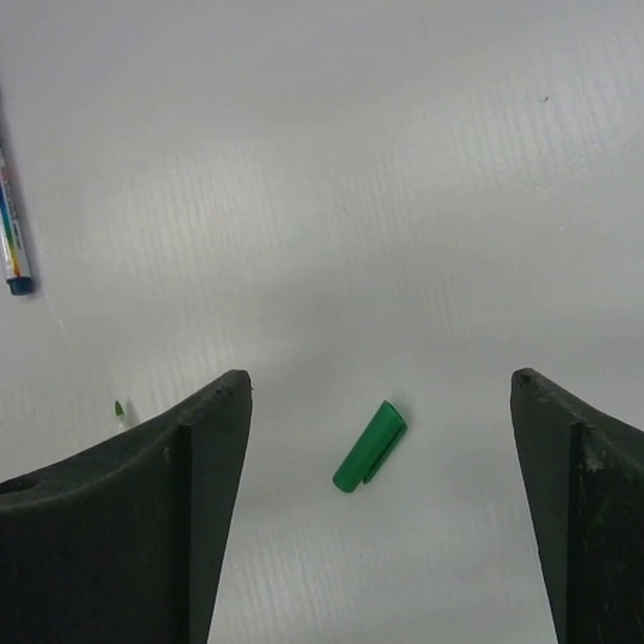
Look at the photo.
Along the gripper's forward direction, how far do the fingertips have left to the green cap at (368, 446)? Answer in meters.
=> 0.024 meters.
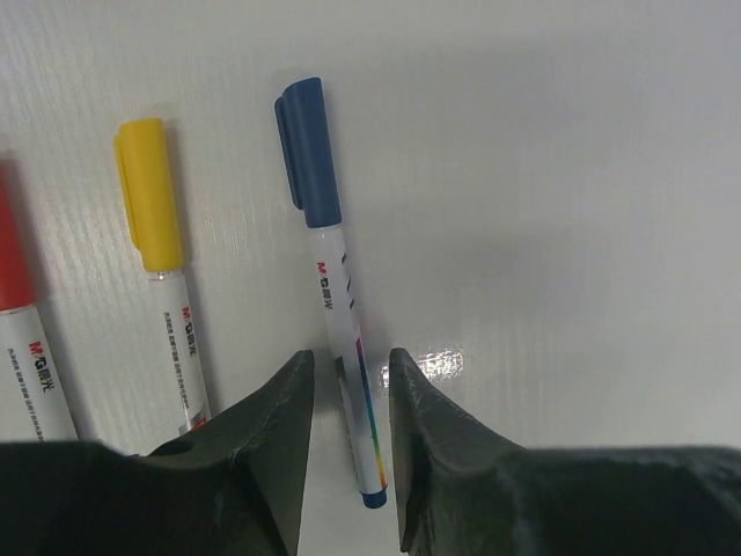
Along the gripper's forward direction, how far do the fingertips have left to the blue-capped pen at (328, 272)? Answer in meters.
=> 0.014 meters.
